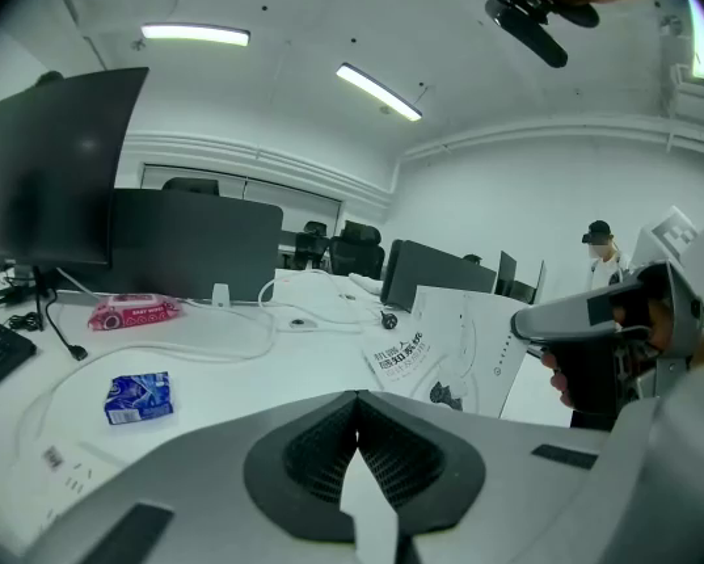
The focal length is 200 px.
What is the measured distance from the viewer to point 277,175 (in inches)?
113.50

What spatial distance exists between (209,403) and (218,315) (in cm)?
25.6

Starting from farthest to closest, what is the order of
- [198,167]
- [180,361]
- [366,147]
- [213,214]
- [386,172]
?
[386,172] > [366,147] > [198,167] > [213,214] > [180,361]

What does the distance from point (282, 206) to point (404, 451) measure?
3.76 metres

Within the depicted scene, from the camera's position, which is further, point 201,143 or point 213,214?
point 201,143

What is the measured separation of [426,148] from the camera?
9.474ft

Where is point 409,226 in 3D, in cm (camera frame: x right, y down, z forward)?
(102.7, -100.6, 342.6)

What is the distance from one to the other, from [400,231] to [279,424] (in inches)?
149.54

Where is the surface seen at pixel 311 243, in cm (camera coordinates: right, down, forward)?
(-58.4, -56.1, 281.2)

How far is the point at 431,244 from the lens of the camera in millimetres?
3008

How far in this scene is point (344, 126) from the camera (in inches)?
111.39

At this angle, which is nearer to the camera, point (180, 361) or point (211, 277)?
point (180, 361)

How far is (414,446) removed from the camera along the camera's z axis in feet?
0.19

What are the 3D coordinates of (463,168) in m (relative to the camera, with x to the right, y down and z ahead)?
(1.680, -1.751, 2.587)

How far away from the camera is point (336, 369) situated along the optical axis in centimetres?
29.8

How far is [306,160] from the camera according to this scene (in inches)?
104.26

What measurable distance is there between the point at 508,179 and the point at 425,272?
2.54m

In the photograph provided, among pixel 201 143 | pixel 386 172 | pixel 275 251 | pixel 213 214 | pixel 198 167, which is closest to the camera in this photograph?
pixel 213 214

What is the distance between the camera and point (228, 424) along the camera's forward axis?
0.06 metres

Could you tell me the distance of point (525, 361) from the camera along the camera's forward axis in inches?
17.53

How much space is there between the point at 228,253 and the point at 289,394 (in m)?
0.35

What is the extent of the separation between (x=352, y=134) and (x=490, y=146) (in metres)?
2.16

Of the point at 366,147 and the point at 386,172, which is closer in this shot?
the point at 366,147
